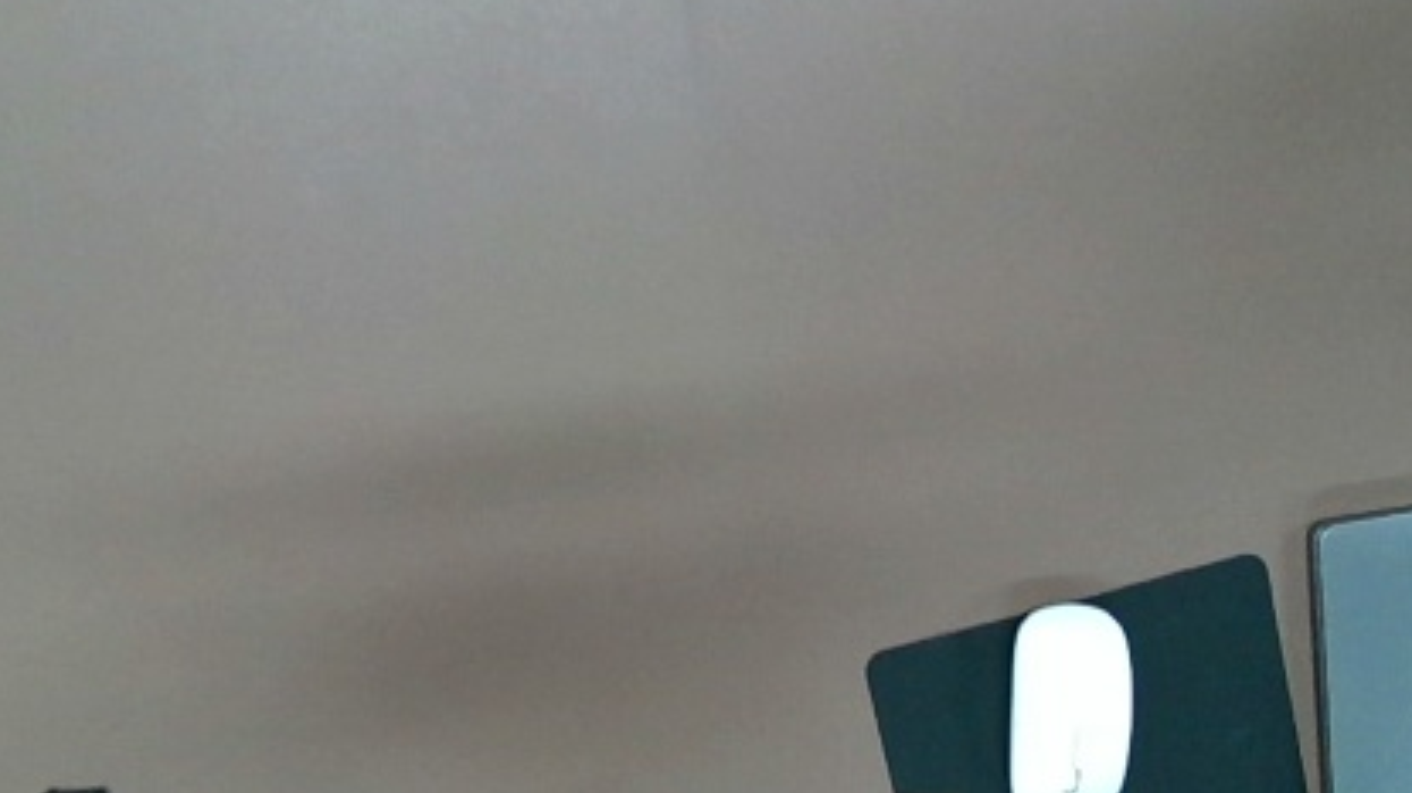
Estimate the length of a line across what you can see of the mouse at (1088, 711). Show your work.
True span ≈ 5.9 cm
Edges: (1012, 711), (1131, 711)
Span in pixels = 1131 - 1012 = 119 px
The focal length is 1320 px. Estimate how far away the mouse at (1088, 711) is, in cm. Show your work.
Depth = focal length · true span / span in pixels = 1320 · 5.9 / 119 = 65.4 cm
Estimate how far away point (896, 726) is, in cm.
65.7
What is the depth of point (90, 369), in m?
0.617
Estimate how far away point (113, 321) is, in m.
0.614
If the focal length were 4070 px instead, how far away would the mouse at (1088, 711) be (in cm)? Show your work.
Depth = focal length · true span / span in pixels = 4070 · 5.9 / 119 = 201.8 cm
